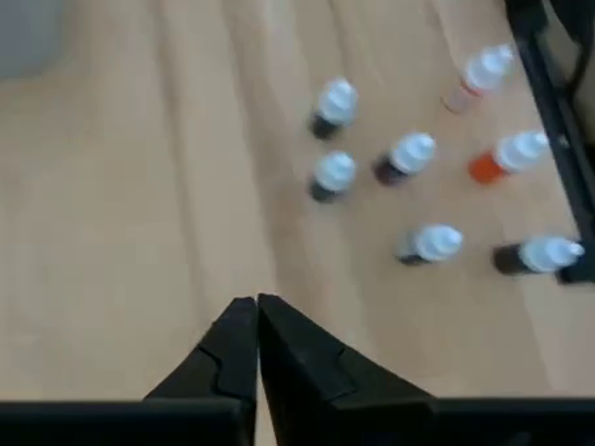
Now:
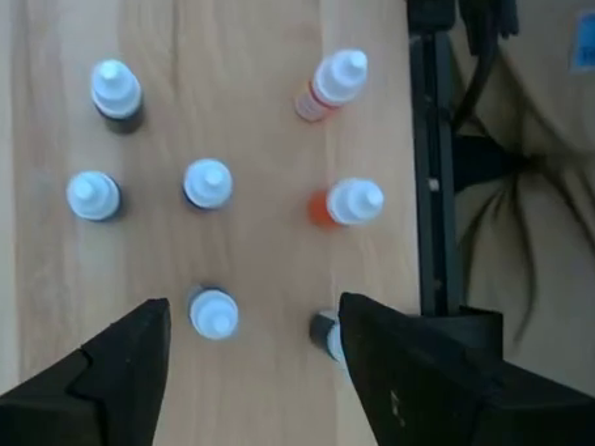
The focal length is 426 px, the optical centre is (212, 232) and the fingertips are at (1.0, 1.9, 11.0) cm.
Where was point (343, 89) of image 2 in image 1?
[491, 75]
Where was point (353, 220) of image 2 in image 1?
[522, 162]
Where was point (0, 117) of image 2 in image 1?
[240, 140]
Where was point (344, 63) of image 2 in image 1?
[491, 55]
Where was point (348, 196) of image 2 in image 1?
[515, 142]
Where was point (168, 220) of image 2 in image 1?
[369, 195]
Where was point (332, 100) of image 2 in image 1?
[481, 87]
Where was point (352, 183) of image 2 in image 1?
[514, 135]
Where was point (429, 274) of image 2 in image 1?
[580, 207]
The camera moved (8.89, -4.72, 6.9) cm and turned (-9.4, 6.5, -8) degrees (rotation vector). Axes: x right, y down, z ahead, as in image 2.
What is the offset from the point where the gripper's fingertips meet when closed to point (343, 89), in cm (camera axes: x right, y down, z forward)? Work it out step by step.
In image 1: (491, 75)
Lens distortion: small
Without the rotation = (491, 75) rotated by (9.4, -6.5, 8) degrees = (466, 43)
Parallax in x = 466 - 343 = 123 px
Pixels from centre = 466 - 212 = 254 px
Depth = (focal length * move right - pixels from centre * move ahead) / parallax = (426 * 8.89 - 254 * 6.9) / 123 = (3787.14 - 1752.6) / 123 = 2034.54 / 123 = 16.5 cm
Right of the camera = (x - centre x) * depth / focal length = (343 - 212) * 16.5 / 426 = 5.1 cm
Down from the camera = (y - centre y) * depth / focal length = (89 - 232) * 16.5 / 426 = -5.5 cm
Offset = (right, down, depth) - fingertips = (5.1, -5.5, 16.5) - (1.0, 1.9, 11.0) = (4.1, -7.4, 5.5) cm
Between the fingers? no
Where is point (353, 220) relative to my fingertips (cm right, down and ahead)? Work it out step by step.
In image 1: (522, 162)
Lens distortion: small
Without the rotation = (522, 162) rotated by (9.4, -6.5, 8) degrees = (473, 135)
Parallax in x = 473 - 353 = 120 px
Pixels from centre = 473 - 212 = 261 px
Depth = (focal length * move right - pixels from centre * move ahead) / parallax = (426 * 8.89 - 261 * 6.9) / 120 = (3787.14 - 1800.9) / 120 = 1986.24 / 120 = 16.6 cm
Right of the camera = (x - centre x) * depth / focal length = (353 - 212) * 16.6 / 426 = 5.5 cm
Down from the camera = (y - centre y) * depth / focal length = (220 - 232) * 16.6 / 426 = -0.5 cm
Offset = (right, down, depth) - fingertips = (5.5, -0.5, 16.6) - (1.0, 1.9, 11.0) = (4.5, -2.4, 5.6) cm
Between the fingers? no
